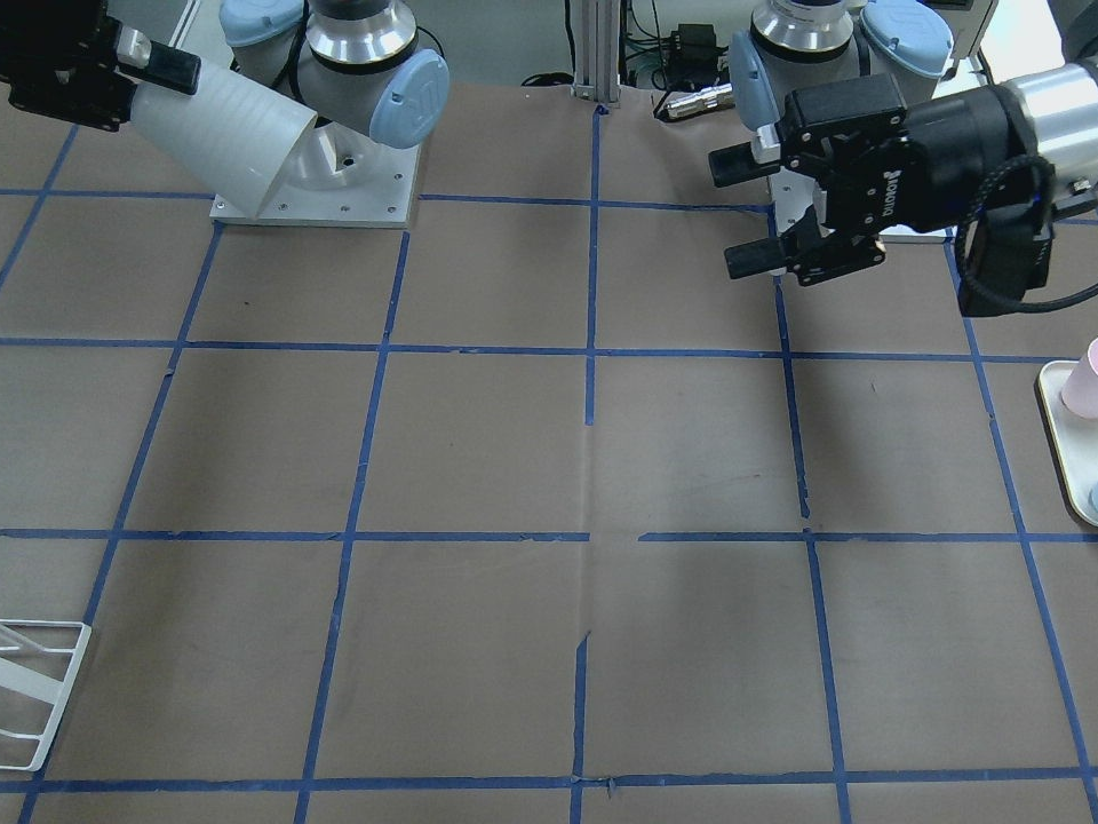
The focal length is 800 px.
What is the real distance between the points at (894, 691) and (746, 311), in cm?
47.9
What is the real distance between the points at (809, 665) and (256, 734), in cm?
53.0
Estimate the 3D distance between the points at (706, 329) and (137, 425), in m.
0.66
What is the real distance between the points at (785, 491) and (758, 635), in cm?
16.7
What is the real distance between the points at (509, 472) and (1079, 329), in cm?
73.7
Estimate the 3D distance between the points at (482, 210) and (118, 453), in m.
0.52
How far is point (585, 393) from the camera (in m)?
0.94
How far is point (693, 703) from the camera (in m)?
0.77
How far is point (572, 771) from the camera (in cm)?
73.9
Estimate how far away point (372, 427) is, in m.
0.91
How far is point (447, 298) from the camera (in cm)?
99.9
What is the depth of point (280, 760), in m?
0.73
